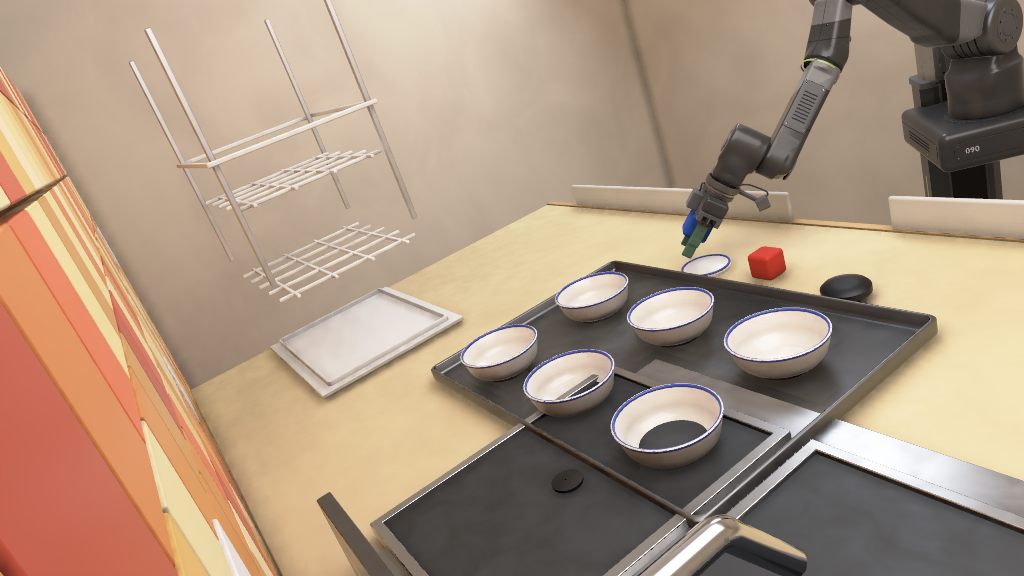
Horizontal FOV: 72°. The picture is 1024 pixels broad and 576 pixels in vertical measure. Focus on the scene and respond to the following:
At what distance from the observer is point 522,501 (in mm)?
936

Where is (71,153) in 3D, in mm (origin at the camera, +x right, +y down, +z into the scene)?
(-1350, -412, 2153)

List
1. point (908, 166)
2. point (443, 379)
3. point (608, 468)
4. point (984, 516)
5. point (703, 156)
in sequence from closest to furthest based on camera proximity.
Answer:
point (984, 516) < point (608, 468) < point (443, 379) < point (908, 166) < point (703, 156)

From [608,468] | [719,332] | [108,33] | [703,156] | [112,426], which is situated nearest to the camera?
[112,426]

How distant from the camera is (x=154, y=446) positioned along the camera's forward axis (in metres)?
0.386

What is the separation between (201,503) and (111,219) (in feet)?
6.865

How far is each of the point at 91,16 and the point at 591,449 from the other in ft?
6.822

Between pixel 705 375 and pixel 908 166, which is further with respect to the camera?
pixel 908 166

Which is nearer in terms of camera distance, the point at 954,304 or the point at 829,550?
the point at 829,550

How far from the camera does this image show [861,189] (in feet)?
8.564

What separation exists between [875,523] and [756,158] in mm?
764

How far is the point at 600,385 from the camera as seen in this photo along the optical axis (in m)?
1.056

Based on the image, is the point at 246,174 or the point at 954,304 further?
the point at 246,174

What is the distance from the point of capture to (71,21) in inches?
82.90

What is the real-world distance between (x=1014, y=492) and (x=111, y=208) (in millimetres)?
2384

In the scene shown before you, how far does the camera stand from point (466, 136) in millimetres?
2838

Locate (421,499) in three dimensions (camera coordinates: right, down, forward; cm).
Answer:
(-13.1, 30.5, 101.4)

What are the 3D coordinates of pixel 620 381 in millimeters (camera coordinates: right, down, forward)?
(174, 150, 1129)

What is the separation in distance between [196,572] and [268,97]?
2.386 m

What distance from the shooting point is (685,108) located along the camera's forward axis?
3.140 m

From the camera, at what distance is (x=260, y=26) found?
238.0 centimetres

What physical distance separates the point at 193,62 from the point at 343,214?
2.296ft

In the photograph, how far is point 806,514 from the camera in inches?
29.86
